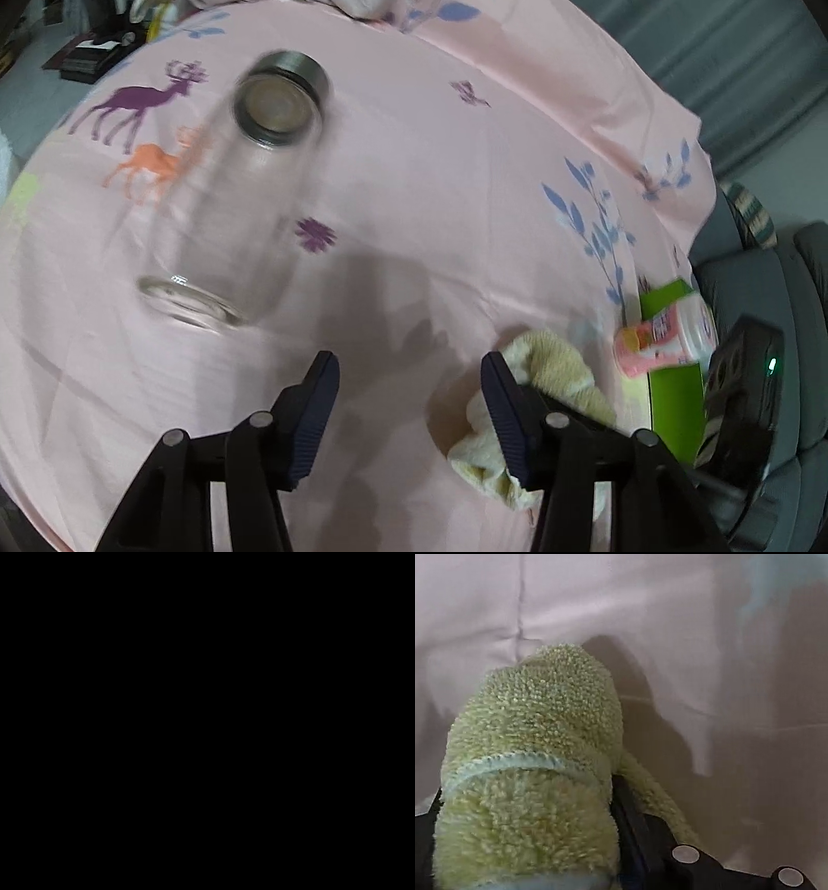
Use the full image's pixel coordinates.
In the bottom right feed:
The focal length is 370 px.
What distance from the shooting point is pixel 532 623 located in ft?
0.51

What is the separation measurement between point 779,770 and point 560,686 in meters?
0.08

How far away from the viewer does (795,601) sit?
0.12 m

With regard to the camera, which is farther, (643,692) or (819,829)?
(643,692)

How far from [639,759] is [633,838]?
46 millimetres

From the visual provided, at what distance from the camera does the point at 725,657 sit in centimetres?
13.0

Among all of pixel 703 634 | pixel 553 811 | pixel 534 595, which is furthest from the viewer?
pixel 534 595

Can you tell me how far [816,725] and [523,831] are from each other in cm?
10.1

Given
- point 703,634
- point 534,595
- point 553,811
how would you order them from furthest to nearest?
1. point 534,595
2. point 703,634
3. point 553,811

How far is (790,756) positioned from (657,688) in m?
0.06

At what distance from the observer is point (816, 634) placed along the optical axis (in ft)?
0.40

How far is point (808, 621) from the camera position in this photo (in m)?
0.12

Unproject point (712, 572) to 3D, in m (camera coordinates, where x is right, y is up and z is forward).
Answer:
(0.039, 0.058, 0.136)

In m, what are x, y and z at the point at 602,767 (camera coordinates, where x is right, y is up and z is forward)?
(-0.005, -0.012, 0.097)

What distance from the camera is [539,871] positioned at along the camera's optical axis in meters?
0.07

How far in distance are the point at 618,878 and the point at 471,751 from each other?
51 millimetres

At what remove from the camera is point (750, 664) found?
0.13 meters

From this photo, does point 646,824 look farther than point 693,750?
No

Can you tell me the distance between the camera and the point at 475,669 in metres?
0.16

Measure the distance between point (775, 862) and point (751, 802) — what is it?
0.077 ft

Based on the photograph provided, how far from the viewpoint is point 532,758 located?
3.34 inches

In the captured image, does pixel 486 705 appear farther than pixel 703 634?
No

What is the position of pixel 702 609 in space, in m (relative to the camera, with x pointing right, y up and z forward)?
(0.033, 0.042, 0.135)
